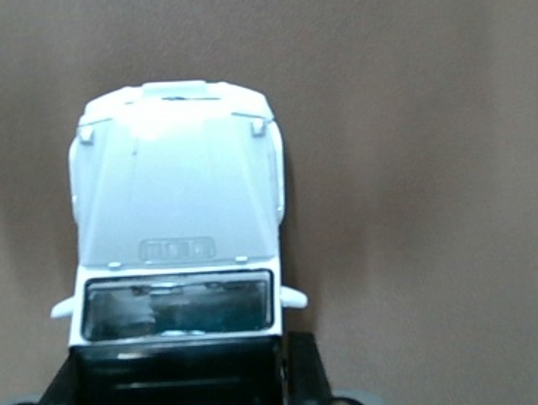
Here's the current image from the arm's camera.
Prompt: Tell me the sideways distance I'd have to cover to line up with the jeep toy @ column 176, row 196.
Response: 0.1 inches to the left

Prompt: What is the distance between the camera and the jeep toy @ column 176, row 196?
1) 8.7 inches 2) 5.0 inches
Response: 2

